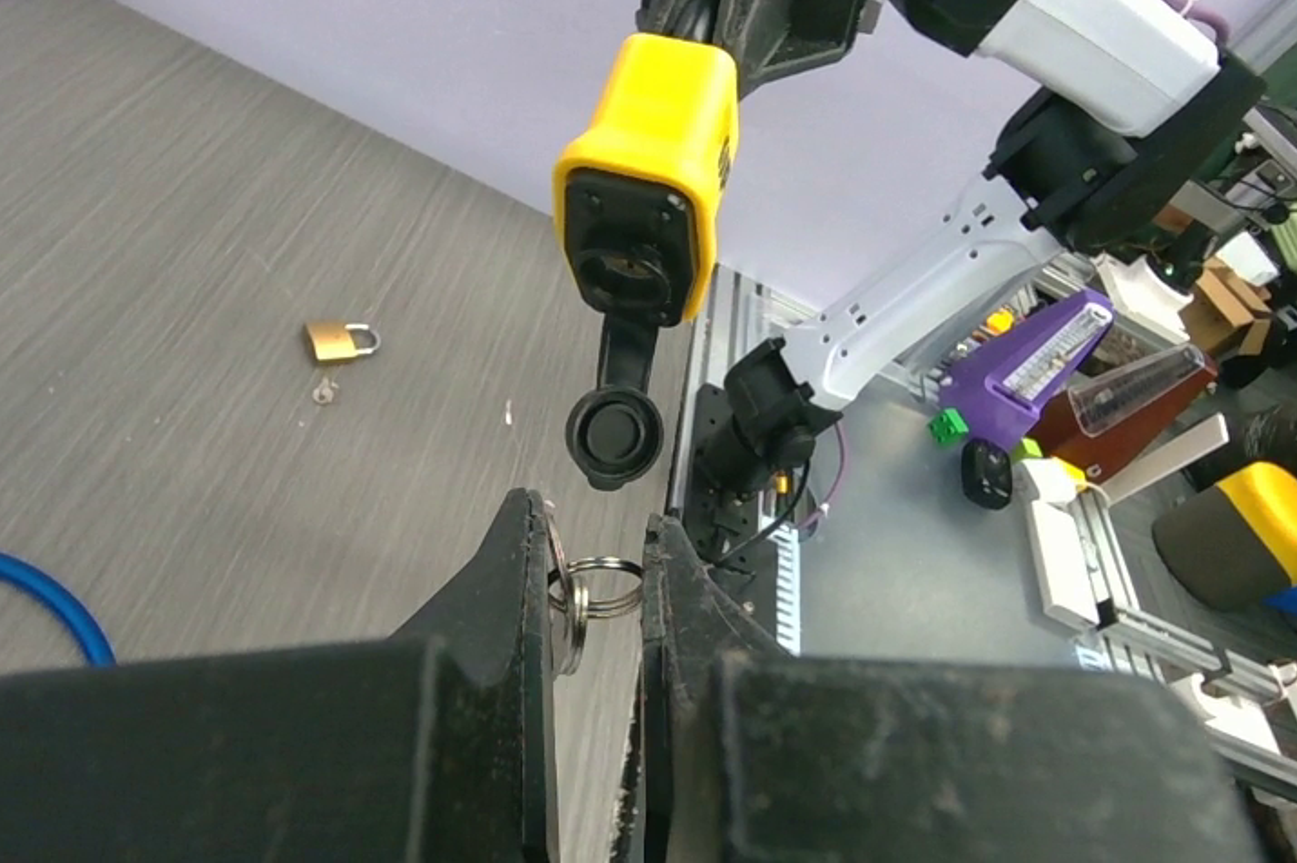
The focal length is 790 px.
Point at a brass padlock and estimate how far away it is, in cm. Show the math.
Position in the image: (338, 347)
Opposite edges: (309, 343), (380, 343)
Span in pixels = 380 - 309 = 71 px
Actual span ≈ 5.7 cm
Distance = focal length × actual span / span in pixels = 790 × 5.7 / 71 = 63.4 cm
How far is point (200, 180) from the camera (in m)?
0.665
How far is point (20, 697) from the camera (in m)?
0.035
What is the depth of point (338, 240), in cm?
69.4
